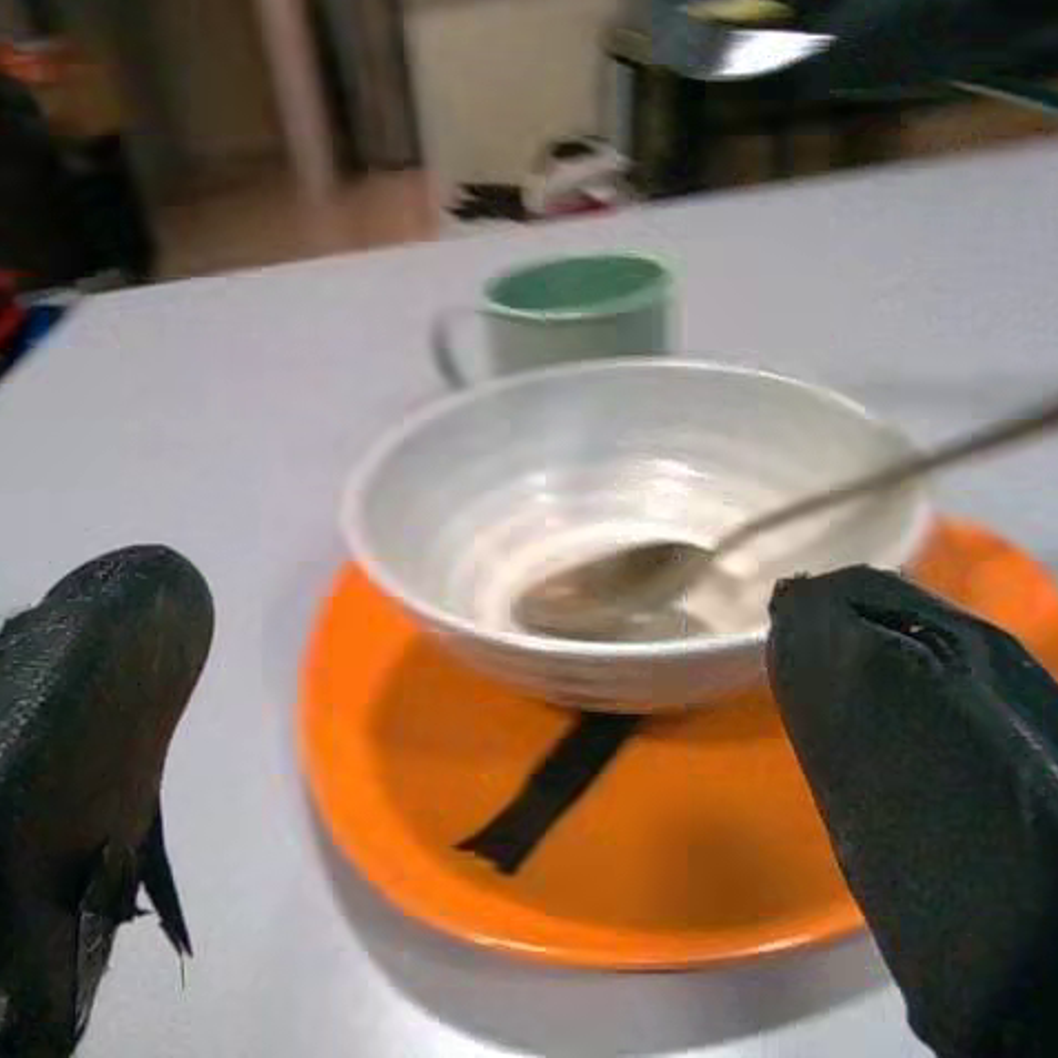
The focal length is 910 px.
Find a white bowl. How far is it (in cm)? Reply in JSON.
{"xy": [540, 471], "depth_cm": 32.7}
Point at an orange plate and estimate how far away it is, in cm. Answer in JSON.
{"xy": [693, 863], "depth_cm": 22.3}
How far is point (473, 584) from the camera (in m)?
0.296
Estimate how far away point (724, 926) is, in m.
0.207
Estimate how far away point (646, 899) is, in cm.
21.7
